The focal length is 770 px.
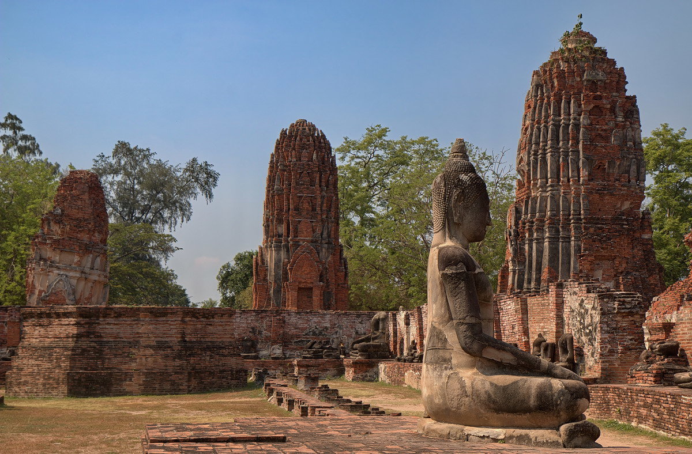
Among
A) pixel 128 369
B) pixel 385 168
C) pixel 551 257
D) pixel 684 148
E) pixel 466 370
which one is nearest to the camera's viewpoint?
pixel 466 370

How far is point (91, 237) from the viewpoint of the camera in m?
25.7

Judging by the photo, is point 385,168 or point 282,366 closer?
point 282,366

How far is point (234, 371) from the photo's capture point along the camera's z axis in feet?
57.5

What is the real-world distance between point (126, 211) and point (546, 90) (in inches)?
1201

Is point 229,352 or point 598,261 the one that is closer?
point 229,352

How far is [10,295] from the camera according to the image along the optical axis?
2969 cm

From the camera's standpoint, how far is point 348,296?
3538 centimetres

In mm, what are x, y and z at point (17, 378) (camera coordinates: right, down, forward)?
(-6963, 3216, 16281)

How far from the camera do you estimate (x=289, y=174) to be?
116 ft

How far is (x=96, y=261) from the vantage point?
26.0 m

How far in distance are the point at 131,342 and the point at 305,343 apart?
11606 mm

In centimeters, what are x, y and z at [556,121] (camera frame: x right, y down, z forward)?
(756, -377, 2759)

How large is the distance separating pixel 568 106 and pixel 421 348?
11442 mm

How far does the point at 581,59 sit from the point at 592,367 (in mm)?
17258

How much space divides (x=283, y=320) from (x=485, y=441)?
2210 cm

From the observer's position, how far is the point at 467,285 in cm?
626

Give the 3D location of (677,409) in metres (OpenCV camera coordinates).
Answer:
(3.73, 2.06, 8.67)

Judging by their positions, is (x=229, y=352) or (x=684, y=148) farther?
(x=684, y=148)

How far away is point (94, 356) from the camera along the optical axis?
1605cm

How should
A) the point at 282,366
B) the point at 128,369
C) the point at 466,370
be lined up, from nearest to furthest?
1. the point at 466,370
2. the point at 128,369
3. the point at 282,366

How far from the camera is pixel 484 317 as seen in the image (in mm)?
6473

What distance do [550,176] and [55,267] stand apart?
55.9 feet
